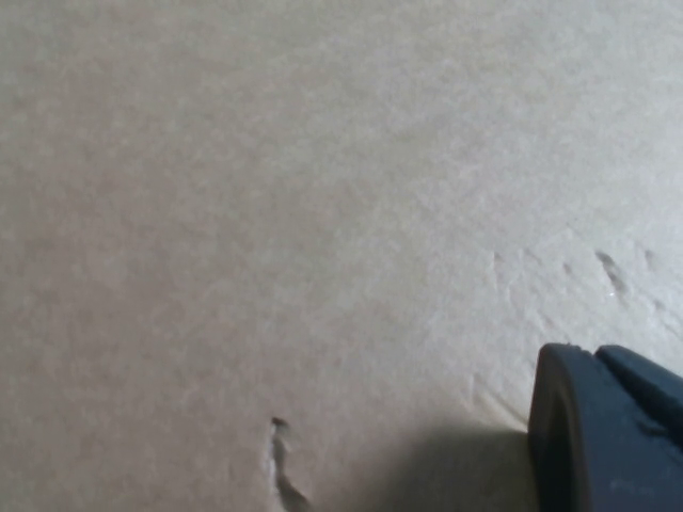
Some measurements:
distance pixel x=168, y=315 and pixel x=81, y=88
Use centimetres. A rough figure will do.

Around 7 centimetres, point to point.

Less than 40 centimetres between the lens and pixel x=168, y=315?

Yes

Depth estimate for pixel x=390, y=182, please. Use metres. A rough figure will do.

Roughly 0.19 metres from the viewpoint.

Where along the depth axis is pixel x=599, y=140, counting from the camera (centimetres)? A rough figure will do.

24 centimetres or so.

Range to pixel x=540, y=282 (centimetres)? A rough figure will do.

That's 19 centimetres.

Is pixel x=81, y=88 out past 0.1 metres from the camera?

Yes

